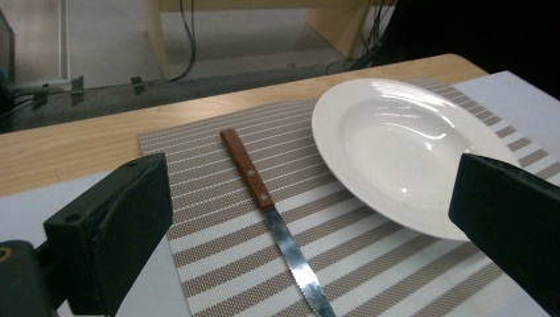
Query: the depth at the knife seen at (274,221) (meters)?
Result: 0.238m
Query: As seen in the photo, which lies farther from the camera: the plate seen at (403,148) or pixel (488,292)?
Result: The plate seen at (403,148)
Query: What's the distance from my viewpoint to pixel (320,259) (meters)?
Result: 0.226m
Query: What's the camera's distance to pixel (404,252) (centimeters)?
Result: 24.1cm
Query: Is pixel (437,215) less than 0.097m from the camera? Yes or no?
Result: No
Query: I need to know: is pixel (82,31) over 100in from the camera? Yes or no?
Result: No
